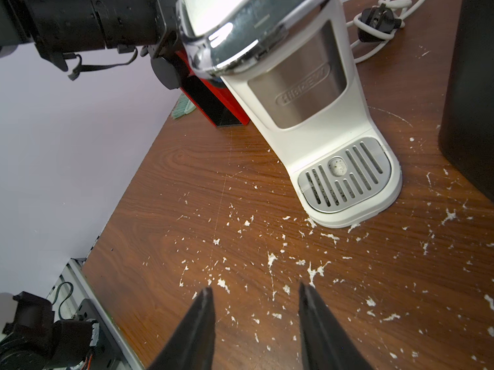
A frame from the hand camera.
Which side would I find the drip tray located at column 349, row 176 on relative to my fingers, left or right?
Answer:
I'm going with right.
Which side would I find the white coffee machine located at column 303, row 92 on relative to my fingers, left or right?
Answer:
I'm going with right.
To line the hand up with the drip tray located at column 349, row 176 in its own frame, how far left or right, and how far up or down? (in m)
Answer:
To center the drip tray located at column 349, row 176 on the tool axis, the gripper moves 0.115 m to the right and 0.027 m down.
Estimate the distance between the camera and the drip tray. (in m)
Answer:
About 0.253 m.
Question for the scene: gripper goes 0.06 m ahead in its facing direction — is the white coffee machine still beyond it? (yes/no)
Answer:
Yes
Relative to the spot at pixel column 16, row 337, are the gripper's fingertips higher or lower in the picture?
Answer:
In the picture, the gripper's fingertips appear higher than the spot at pixel column 16, row 337.
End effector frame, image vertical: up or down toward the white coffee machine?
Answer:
It has to go up to point at the white coffee machine.
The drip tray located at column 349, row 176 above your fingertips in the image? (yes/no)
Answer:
Yes.
